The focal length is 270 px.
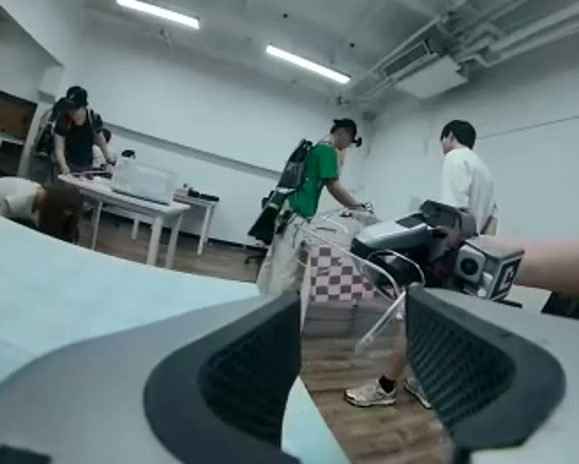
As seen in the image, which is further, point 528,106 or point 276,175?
point 276,175

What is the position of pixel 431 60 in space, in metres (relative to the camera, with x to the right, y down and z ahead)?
(1.672, -2.041, 2.463)

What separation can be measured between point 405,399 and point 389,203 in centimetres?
303.5

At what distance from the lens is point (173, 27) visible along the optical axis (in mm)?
3642

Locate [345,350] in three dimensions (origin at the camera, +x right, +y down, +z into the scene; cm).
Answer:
(41.2, 97.2, 214.2)

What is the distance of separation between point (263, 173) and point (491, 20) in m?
4.13

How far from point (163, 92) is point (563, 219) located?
571.2 cm

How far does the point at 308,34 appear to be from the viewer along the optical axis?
3436 mm

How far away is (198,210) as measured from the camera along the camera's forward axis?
450.6cm

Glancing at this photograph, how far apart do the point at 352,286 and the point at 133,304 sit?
1.71 meters

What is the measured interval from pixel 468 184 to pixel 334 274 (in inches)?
43.75

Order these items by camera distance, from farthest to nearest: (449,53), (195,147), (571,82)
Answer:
(195,147) > (449,53) > (571,82)

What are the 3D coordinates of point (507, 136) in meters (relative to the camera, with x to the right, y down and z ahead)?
(2.266, -0.909, 2.073)

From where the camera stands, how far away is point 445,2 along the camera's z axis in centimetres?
195.6

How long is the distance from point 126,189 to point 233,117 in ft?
10.23

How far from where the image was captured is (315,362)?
193.3cm

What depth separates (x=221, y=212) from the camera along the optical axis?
4.70m

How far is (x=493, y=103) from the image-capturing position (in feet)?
7.33

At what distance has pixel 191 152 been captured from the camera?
4.46 meters

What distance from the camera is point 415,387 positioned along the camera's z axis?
157.4 centimetres

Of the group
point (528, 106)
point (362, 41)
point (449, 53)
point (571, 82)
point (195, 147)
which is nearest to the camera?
point (571, 82)

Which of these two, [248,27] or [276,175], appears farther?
[276,175]
